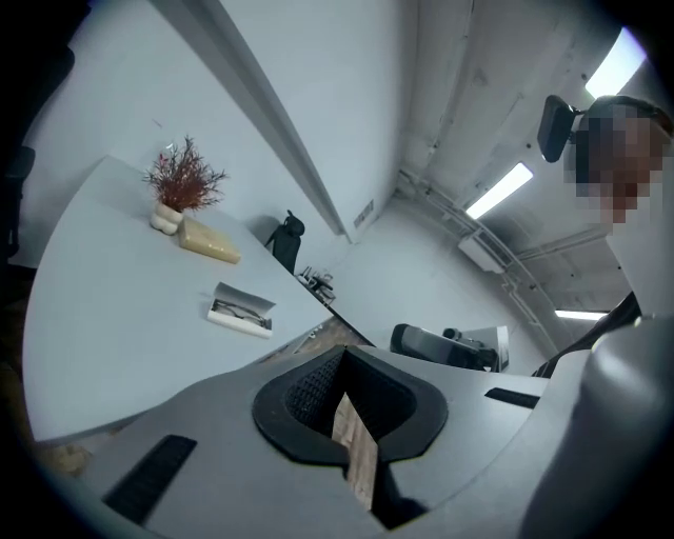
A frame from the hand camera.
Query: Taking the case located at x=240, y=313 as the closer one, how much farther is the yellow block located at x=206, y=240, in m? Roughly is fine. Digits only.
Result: 0.1
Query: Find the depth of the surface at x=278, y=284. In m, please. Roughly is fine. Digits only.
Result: 0.7
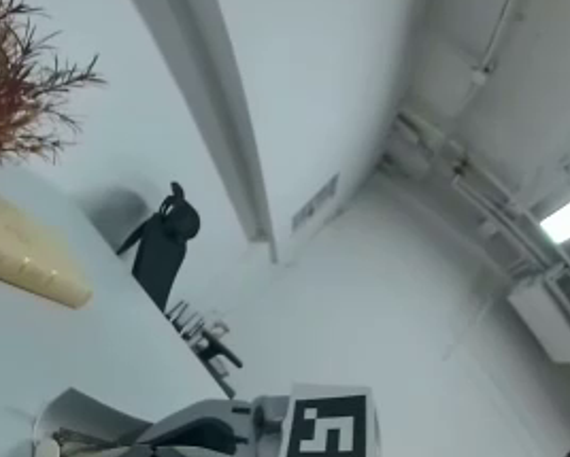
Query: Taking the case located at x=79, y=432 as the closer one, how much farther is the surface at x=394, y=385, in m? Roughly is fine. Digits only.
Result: 2.8
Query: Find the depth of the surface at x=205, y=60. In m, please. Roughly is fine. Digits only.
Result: 1.1
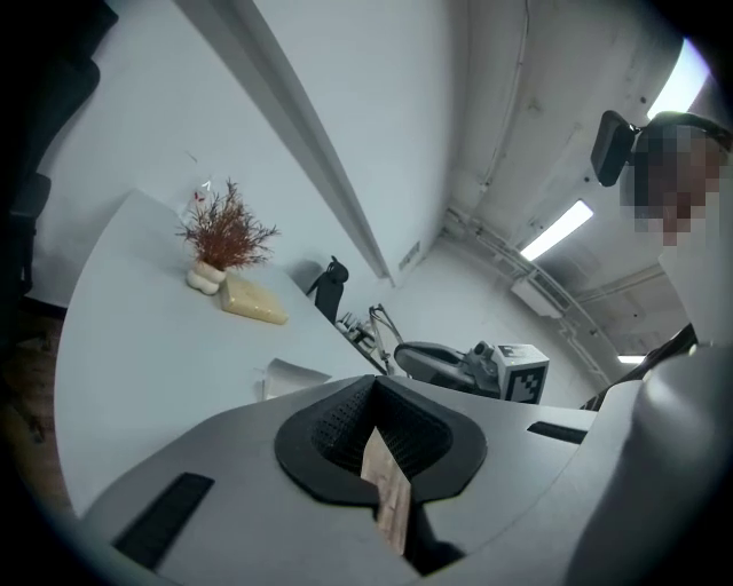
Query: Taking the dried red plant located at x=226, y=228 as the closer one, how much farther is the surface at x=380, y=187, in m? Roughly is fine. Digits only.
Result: 0.9
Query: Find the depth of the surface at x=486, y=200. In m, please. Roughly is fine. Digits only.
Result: 2.2
